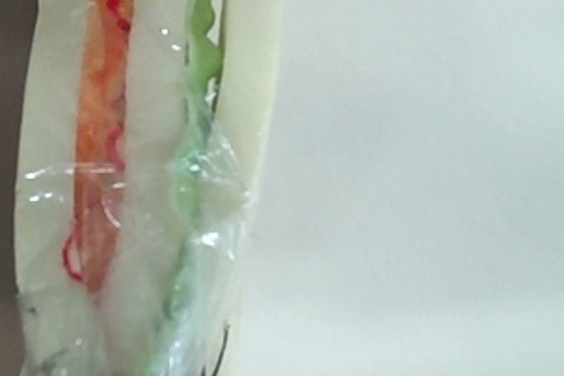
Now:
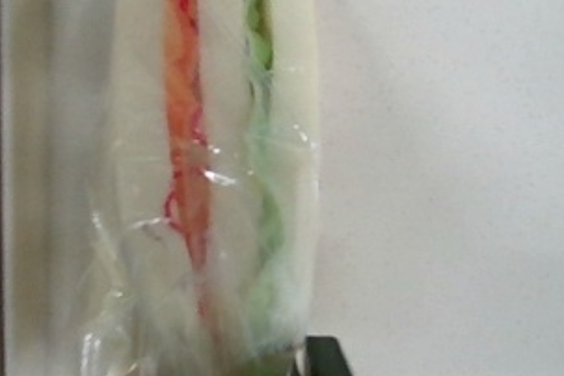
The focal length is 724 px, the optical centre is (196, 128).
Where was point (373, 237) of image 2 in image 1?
[344, 151]
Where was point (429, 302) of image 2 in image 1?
[391, 202]
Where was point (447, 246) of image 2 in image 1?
[404, 155]
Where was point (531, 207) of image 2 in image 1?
[468, 120]
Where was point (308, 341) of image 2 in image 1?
on the gripper
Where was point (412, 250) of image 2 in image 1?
[376, 160]
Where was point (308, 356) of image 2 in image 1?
on the gripper
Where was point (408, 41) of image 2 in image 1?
out of view
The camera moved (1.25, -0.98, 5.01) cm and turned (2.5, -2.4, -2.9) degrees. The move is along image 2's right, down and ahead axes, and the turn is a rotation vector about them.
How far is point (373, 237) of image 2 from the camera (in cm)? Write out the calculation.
In image 1: (344, 151)
Lens distortion: small
Corrected for the turn = (344, 151) rotated by (-2.5, 2.4, 2.9) degrees = (374, 191)
Disparity in y = 191 - 237 = -46 px
Pixels from centre = 191 - 128 = 63 px
Depth = (focal length · move down - pixels from centre · move ahead) / disparity = (724 · (-0.98) - 63 · 5.01) / (-46) = (-709.52 - 315.63) / (-46) = -1025.15 / (-46) = 22.3 cm
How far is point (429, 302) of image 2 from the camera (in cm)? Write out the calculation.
In image 1: (391, 202)
Lens distortion: small
Corrected for the turn = (391, 202) rotated by (-2.5, 2.4, 2.9) degrees = (420, 246)
Disparity in y = 246 - 302 = -56 px
Pixels from centre = 246 - 128 = 118 px
Depth = (focal length · move down - pixels from centre · move ahead) / disparity = (724 · (-0.98) - 118 · 5.01) / (-56) = (-709.52 - 591.18) / (-56) = -1300.7 / (-56) = 23.2 cm
